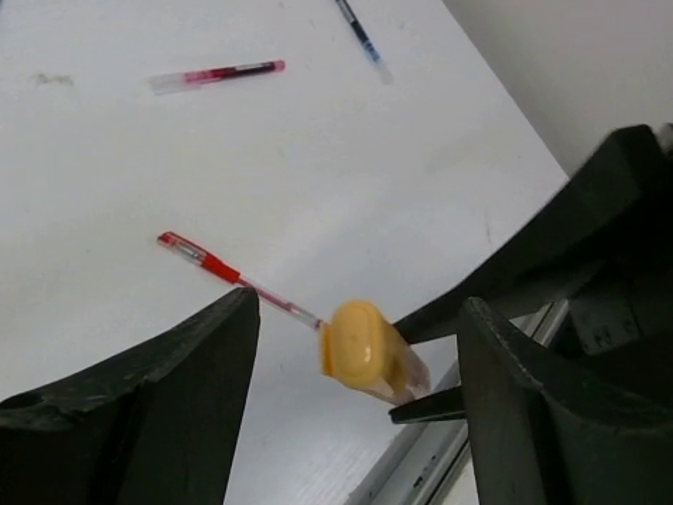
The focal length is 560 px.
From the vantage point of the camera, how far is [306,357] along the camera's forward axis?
0.452 metres

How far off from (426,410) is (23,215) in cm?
31.2

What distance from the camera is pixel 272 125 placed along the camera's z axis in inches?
20.62

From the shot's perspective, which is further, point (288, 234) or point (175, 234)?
point (288, 234)

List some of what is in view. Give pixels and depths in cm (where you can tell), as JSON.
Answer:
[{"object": "blue pen", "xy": [353, 20], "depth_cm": 64.4}, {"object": "pink-and-clear pen", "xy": [216, 76]}]

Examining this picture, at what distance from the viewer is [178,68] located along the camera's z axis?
491 millimetres

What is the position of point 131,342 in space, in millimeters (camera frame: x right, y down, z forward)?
(-137, 60, 386)

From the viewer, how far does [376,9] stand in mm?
683

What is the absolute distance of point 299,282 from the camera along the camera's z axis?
47.4 centimetres

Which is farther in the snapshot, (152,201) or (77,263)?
(152,201)

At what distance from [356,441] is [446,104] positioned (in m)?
0.428

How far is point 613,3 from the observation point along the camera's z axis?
2.255 feet

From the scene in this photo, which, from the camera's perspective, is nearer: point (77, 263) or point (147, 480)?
point (147, 480)

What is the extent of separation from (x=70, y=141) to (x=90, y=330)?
14.1 centimetres

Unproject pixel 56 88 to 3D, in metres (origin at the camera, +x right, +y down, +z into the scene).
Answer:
(-0.207, -0.122, 0.425)

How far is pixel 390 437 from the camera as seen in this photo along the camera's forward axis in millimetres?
466

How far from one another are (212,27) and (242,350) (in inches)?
18.37

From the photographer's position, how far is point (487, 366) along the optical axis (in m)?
0.103
